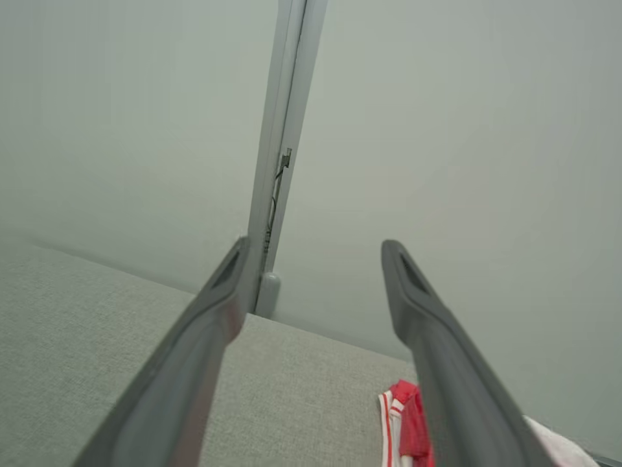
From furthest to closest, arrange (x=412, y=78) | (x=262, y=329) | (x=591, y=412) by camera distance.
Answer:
(x=591, y=412)
(x=412, y=78)
(x=262, y=329)

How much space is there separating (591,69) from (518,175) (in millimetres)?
166

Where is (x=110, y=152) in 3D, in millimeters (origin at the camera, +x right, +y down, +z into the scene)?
(-375, -153, 601)

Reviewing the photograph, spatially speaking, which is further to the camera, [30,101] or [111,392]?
[30,101]

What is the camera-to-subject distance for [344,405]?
304mm

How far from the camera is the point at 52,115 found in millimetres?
595

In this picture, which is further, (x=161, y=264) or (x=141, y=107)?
(x=161, y=264)

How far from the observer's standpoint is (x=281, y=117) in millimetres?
517

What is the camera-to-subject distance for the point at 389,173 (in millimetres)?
519

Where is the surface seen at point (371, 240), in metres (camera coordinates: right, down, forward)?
(0.110, 0.011, 0.575)

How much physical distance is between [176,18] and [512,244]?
651 mm

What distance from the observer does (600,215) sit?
1.577 feet

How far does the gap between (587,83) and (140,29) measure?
672mm

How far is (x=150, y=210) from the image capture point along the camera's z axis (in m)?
0.64

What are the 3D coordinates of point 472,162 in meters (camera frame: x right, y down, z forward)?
(0.253, -0.111, 0.487)

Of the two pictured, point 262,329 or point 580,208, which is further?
point 580,208

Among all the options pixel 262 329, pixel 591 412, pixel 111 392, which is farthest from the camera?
pixel 591 412

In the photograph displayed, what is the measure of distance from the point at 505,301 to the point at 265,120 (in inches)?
21.06

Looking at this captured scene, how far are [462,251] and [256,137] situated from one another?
16.03 inches

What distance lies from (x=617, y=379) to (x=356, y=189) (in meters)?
0.65

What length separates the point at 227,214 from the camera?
0.61 m

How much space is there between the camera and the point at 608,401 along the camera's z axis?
61.6 centimetres

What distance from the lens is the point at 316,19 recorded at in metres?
0.45
